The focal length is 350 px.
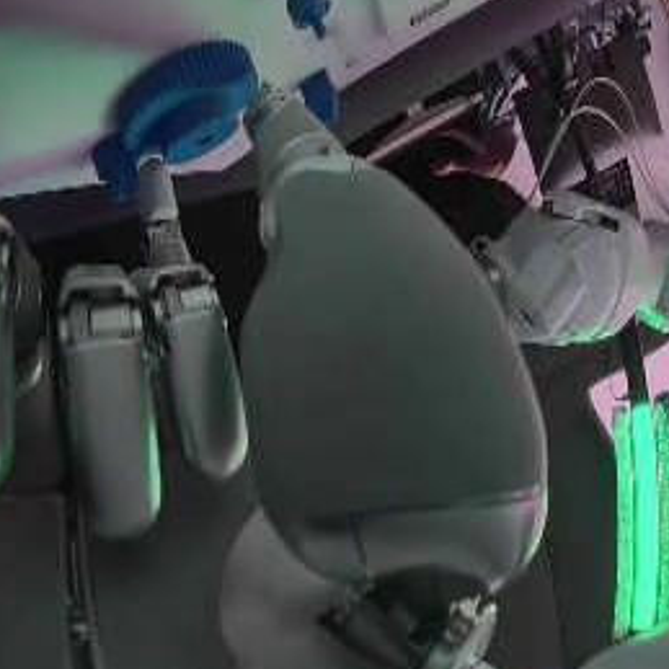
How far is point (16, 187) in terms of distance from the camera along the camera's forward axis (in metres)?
0.10

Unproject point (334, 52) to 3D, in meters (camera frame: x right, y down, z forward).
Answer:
(0.005, -0.123, 0.168)

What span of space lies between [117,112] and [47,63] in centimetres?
4.8

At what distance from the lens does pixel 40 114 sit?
0.237 ft

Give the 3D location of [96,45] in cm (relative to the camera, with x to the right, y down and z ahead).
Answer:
(-6.2, -6.0, 6.4)

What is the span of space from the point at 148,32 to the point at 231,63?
34 millimetres

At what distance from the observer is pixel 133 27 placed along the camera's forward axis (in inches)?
2.64

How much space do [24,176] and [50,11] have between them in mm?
83

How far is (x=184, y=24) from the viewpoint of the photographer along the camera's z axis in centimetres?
8.0

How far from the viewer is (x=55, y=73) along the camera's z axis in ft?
0.20

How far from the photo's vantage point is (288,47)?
0.442ft

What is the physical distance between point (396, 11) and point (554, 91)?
2.251 ft

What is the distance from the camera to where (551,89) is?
60.4 centimetres

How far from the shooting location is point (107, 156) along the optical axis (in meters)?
0.12

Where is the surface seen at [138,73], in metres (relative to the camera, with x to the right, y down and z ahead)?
(-0.063, -0.068, 0.088)

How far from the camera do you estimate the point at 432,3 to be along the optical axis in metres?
0.15
